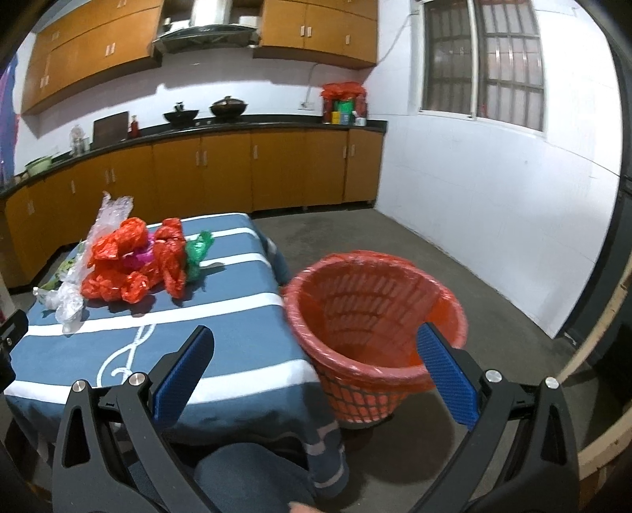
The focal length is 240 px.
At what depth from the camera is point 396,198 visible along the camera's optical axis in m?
2.001

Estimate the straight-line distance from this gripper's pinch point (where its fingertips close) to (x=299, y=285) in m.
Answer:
0.243

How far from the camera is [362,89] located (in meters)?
1.994

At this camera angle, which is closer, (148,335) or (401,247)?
(148,335)

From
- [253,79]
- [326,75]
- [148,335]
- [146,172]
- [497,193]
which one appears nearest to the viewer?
[148,335]

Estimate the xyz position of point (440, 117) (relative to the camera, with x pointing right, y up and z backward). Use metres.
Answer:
(0.884, 0.993, -1.354)

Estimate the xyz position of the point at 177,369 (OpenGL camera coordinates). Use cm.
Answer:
(-5.1, -4.2, -7.2)

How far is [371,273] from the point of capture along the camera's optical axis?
18.48 inches

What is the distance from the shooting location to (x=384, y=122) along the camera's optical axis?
190.8 centimetres

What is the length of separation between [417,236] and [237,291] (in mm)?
1726

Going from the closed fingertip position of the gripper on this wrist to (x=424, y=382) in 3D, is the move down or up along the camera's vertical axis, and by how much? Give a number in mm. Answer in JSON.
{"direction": "down", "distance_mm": 108}

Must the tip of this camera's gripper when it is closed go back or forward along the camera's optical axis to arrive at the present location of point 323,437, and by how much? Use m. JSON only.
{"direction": "forward", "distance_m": 0.138}

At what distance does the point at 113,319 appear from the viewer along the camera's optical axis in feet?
0.871

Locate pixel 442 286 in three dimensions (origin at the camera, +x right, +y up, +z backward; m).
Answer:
(0.227, -0.053, -0.392)

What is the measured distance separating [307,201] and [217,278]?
1716mm

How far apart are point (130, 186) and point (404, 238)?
212.6 cm

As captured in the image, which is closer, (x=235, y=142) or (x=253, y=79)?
(x=235, y=142)

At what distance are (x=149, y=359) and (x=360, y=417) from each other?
0.340 meters

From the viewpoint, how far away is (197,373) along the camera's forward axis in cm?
8.9

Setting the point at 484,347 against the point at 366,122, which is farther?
the point at 366,122

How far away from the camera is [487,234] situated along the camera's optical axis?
1.221 metres

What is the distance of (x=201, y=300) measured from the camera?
1.091 feet

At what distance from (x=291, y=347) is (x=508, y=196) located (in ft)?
4.688

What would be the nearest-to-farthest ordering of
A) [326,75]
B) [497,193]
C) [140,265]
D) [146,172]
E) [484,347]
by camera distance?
[140,265] → [484,347] → [497,193] → [146,172] → [326,75]

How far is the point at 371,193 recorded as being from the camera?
7.260 ft

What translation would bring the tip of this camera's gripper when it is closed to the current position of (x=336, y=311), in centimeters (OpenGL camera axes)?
(4.1, -7.4, -35.6)

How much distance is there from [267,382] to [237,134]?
5.704 feet
